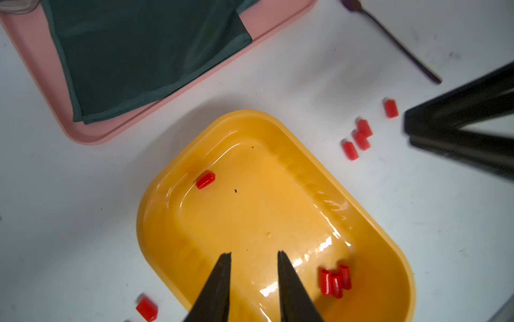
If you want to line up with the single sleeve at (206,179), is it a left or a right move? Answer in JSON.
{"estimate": "left"}
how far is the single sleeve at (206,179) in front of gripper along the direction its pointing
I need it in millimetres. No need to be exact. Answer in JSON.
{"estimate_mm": 117}
